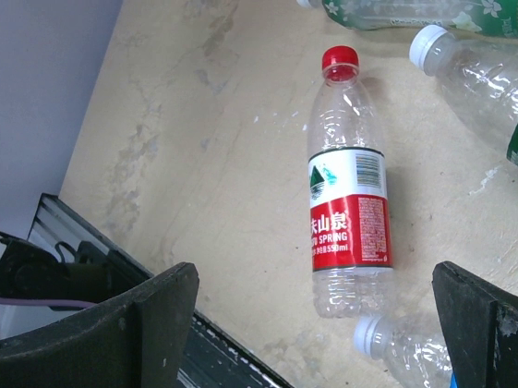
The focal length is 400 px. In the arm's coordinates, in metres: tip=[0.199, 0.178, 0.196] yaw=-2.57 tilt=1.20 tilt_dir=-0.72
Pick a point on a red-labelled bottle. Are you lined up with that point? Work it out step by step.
Red-labelled bottle: pixel (347, 179)
Spot straight below the gripper: (460, 291)
Offset right in the picture ≈ -0.057 m
Offset up in the picture ≈ 0.081 m
Picture right, in the arm's axes = (cos(yaw), sin(yaw)) = (cos(-2.57), sin(-2.57)) = (-0.841, -0.541)
Picture up, in the arm's axes = (-sin(yaw), cos(yaw)) = (0.541, -0.841)
Move = offset right * picture right + offset up * picture up = -0.057 * (-0.841, -0.541) + 0.081 * (0.541, -0.841) = (0.092, -0.037) m
Target = tip + move = (0.199, 0.178) + (0.092, -0.037) = (0.291, 0.141) m
Distance to move = sqrt(0.092^2 + (-0.037)^2) = 0.099 m
Lined up (within 0.02 m)? 0.099 >= 0.02, so no
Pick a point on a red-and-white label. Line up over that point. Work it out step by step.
Red-and-white label: pixel (350, 216)
Spot straight below the gripper: (460, 291)
Offset right in the picture ≈ -0.056 m
Offset up in the picture ≈ 0.053 m
Picture right, in the arm's axes = (cos(yaw), sin(yaw)) = (cos(-2.57), sin(-2.57)) = (-0.841, -0.541)
Picture up, in the arm's axes = (-sin(yaw), cos(yaw)) = (0.541, -0.841)
Move = offset right * picture right + offset up * picture up = -0.056 * (-0.841, -0.541) + 0.053 * (0.541, -0.841) = (0.076, -0.014) m
Target = tip + move = (0.199, 0.178) + (0.076, -0.014) = (0.275, 0.164) m
Distance to move = sqrt(0.076^2 + (-0.014)^2) = 0.077 m
Lined up to begin with (within 0.02 m)? 0.077 >= 0.02, so no
